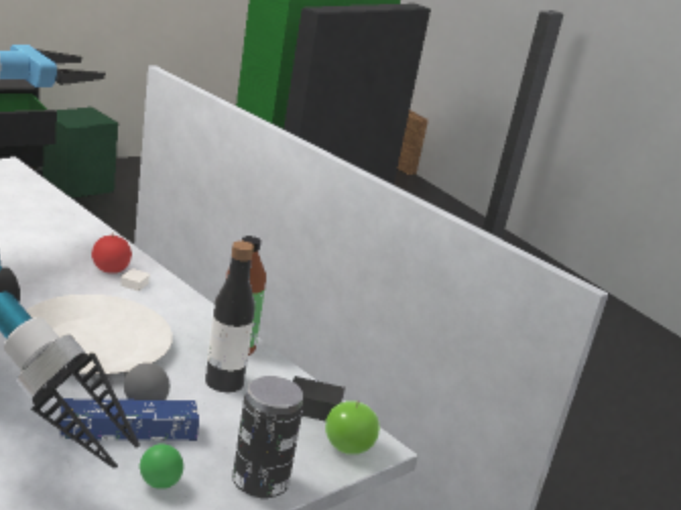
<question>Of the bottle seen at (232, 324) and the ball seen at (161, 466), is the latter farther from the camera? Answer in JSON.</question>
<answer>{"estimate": false}</answer>
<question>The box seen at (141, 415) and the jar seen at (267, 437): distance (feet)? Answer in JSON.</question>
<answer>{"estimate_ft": 0.7}</answer>
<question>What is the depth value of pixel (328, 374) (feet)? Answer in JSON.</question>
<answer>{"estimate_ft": 6.7}</answer>
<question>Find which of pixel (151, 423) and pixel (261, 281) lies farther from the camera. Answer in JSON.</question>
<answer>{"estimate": "pixel (261, 281)"}</answer>
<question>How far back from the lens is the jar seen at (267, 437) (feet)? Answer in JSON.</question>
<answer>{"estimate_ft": 3.9}</answer>
